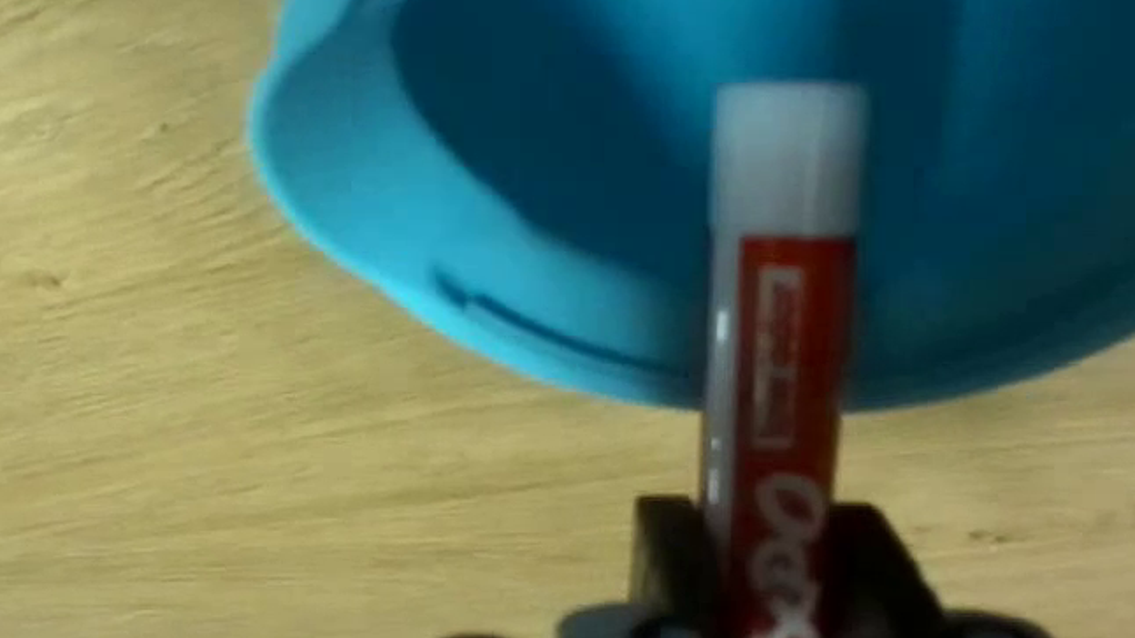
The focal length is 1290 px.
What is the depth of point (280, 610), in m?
0.462
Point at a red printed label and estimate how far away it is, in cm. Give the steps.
Location: (793, 301)
Edge pixels: (733, 483), (829, 488)
Size in pixels = √((829 - 733)² + (488 - 483)²) = 96 px
True size ≈ 1.1 cm
Distance = focal length × true size / size in pixels = 1290 × 1.1 / 96 = 14.8 cm
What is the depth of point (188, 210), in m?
0.267
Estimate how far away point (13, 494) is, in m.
0.405
